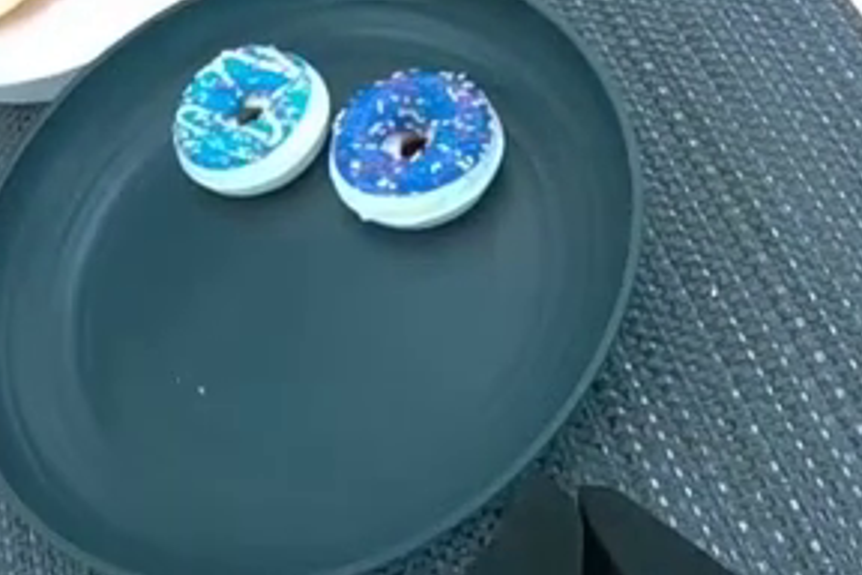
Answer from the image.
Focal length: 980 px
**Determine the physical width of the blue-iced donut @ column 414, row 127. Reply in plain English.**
I'd estimate 4.8 centimeters.

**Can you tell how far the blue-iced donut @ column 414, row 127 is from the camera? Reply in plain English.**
Around 28.0 centimeters.

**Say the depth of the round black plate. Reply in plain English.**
Maybe 26.9 centimeters.

